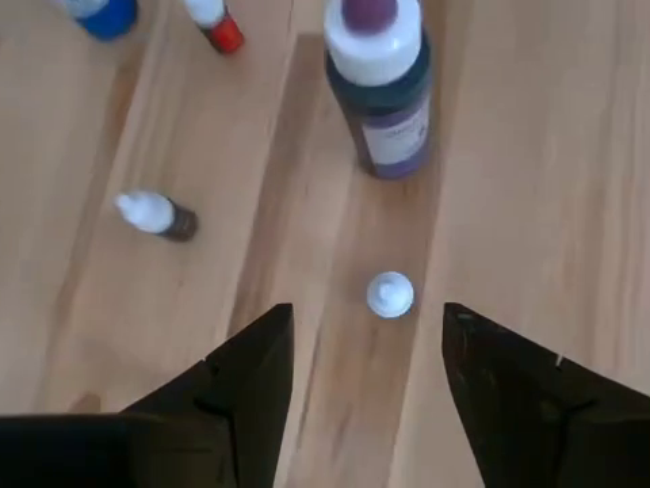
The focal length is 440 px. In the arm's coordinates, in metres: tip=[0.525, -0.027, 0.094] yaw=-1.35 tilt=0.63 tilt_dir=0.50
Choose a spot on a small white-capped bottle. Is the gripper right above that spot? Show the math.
Small white-capped bottle: at (390, 293)
Spot straight below the gripper: (393, 335)
Gap right in the image ≈ 0.002 m
Gap up in the image ≈ 0.014 m
Image right, in the arm's axes = (cos(yaw), sin(yaw)) = (cos(-1.35), sin(-1.35)) = (0.219, -0.976)
Image up, in the arm's axes = (-sin(yaw), cos(yaw)) = (0.976, 0.219)
Move = gap right * image right + gap up * image up = 0.002 * (0.219, -0.976) + 0.014 * (0.976, 0.219) = (0.014, 0.001) m
Target = tip + move = (0.525, -0.027) + (0.014, 0.001) = (0.539, -0.026) m
Distance to move = sqrt(0.014^2 + 0.001^2) = 0.014 m
Lined up (within 0.02 m)? 0.014 < 0.02, so yes
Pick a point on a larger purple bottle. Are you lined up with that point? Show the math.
Larger purple bottle: at (379, 83)
Spot straight below the gripper: (393, 335)
Gap right in the image ≈ 0.003 m
Gap up in the image ≈ 0.069 m
Image right, in the arm's axes = (cos(yaw), sin(yaw)) = (cos(-1.35), sin(-1.35)) = (0.219, -0.976)
Image up, in the arm's axes = (-sin(yaw), cos(yaw)) = (0.976, 0.219)
Move = gap right * image right + gap up * image up = 0.003 * (0.219, -0.976) + 0.069 * (0.976, 0.219) = (0.068, 0.012) m
Target = tip + move = (0.525, -0.027) + (0.068, 0.012) = (0.593, -0.015) m
Distance to move = sqrt(0.068^2 + 0.012^2) = 0.069 m
Lined up (within 0.02 m)? 0.069 >= 0.02, so no
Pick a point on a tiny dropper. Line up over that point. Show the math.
Tiny dropper: at (156, 214)
Spot straight below the gripper: (393, 335)
Gap right in the image ≈ -0.099 m
Gap up in the image ≈ 0.050 m
Image right, in the arm's axes = (cos(yaw), sin(yaw)) = (cos(-1.35), sin(-1.35)) = (0.219, -0.976)
Image up, in the arm's axes = (-sin(yaw), cos(yaw)) = (0.976, 0.219)
Move = gap right * image right + gap up * image up = -0.099 * (0.219, -0.976) + 0.050 * (0.976, 0.219) = (0.027, 0.108) m
Target = tip + move = (0.525, -0.027) + (0.027, 0.108) = (0.552, 0.081) m
Distance to move = sqrt(0.027^2 + 0.108^2) = 0.111 m
Lined up to begin with (within 0.02 m)? 0.111 >= 0.02, so no
